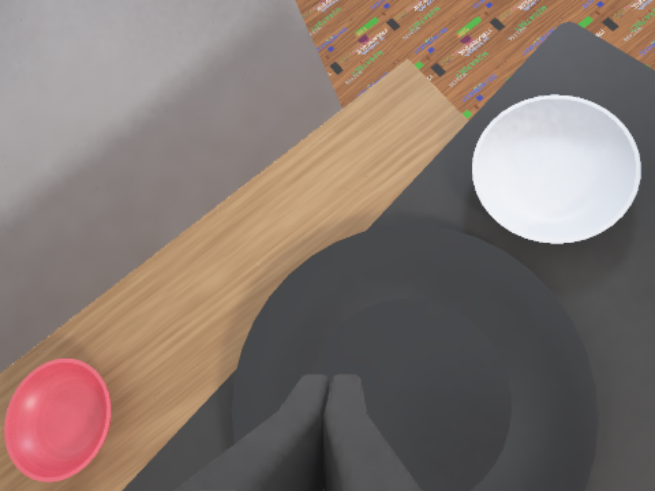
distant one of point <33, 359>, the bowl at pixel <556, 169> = point <33, 359>
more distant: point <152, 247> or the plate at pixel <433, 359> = point <152, 247>
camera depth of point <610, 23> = 144.2 cm
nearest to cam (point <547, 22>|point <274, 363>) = point <274, 363>
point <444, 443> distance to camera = 38.3 cm
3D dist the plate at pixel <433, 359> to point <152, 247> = 72.9 cm
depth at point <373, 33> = 160.8 cm
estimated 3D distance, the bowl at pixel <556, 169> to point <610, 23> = 127.5 cm
